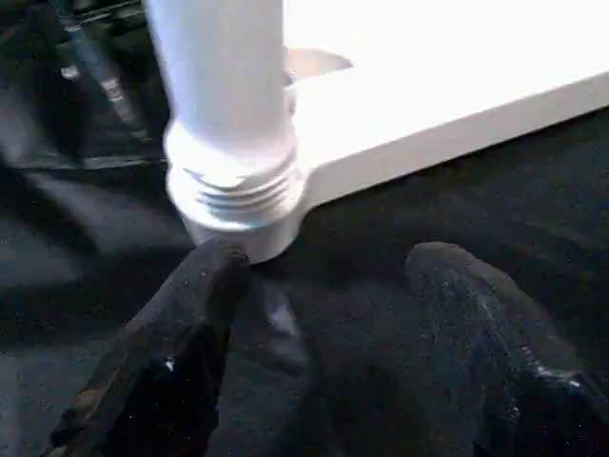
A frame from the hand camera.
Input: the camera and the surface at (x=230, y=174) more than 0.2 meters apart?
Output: no
